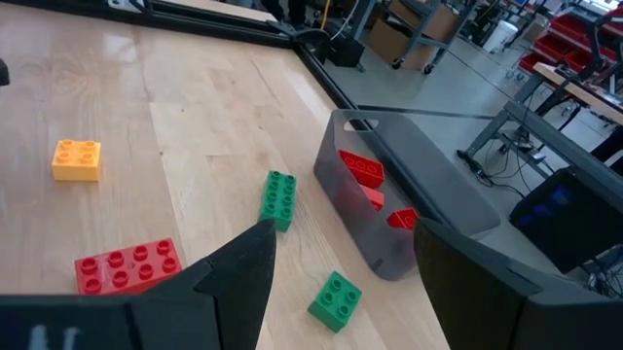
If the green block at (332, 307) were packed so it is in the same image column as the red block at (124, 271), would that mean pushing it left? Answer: Yes.
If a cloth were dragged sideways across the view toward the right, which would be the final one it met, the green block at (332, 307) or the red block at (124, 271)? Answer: The green block.
